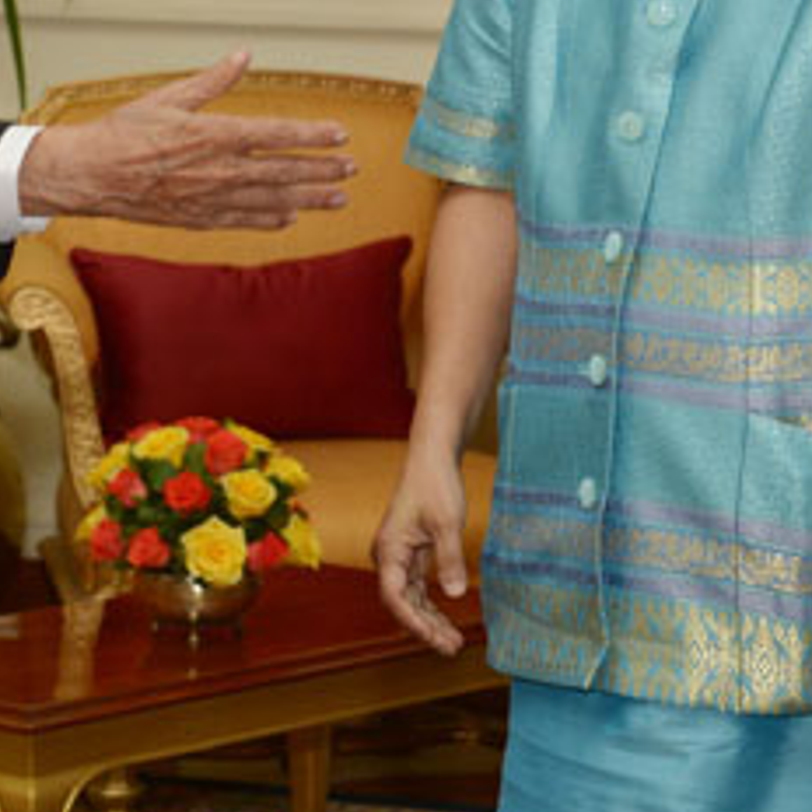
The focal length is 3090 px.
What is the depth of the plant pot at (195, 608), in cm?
368.1
